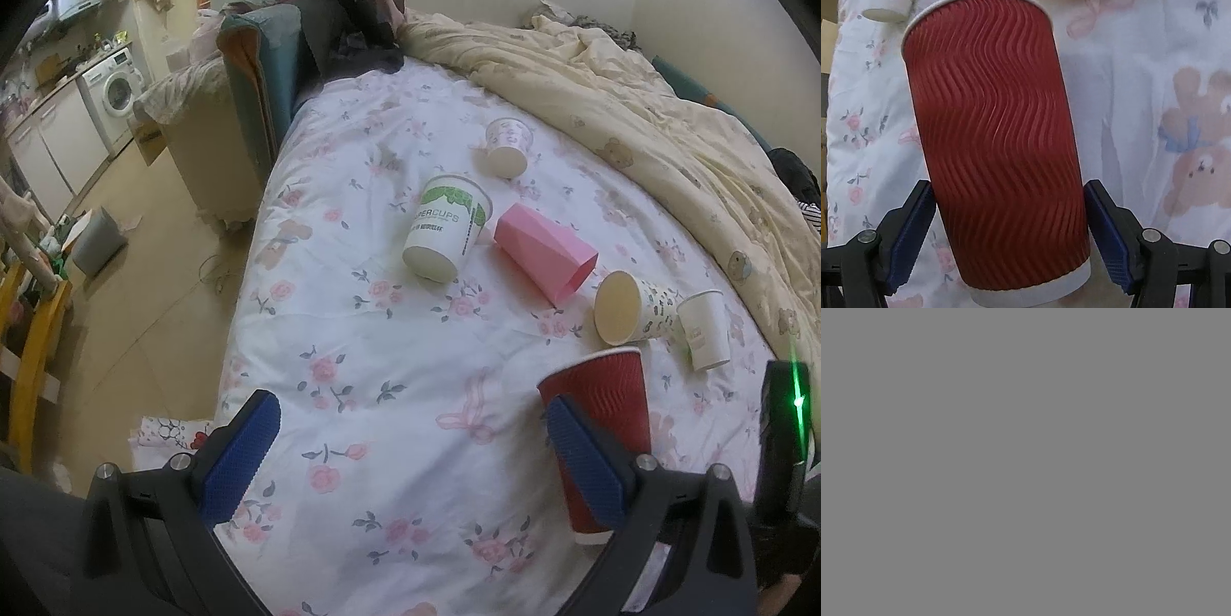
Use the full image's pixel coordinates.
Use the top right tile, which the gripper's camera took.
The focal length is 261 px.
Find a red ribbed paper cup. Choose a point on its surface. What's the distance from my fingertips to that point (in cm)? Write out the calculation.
Where the fingertips would meet: pixel (1011, 188), depth ≈ 12.9 cm
Red ribbed paper cup: pixel (994, 139), depth ≈ 9.2 cm
Forward = object depth - fingertip depth = 9.2 - 12.9 = -3.7 cm
Right of the fingertips ≈ -0.6 cm
Down from the fingertips ≈ -2.8 cm
Straight-line distance = √(forward² + right² + down²) = √((-3.7)² + (-0.6)² + (-2.8)²) = 4.7 cm
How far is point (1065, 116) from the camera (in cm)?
10.8
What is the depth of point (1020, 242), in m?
0.09
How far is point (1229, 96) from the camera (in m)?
0.10
